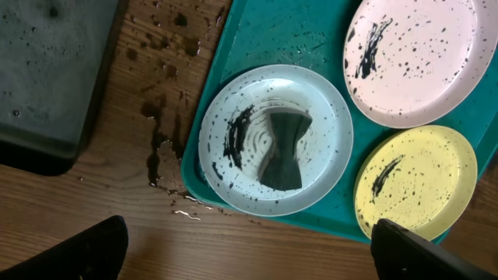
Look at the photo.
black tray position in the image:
(50, 70)
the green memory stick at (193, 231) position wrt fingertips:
Not in this picture.
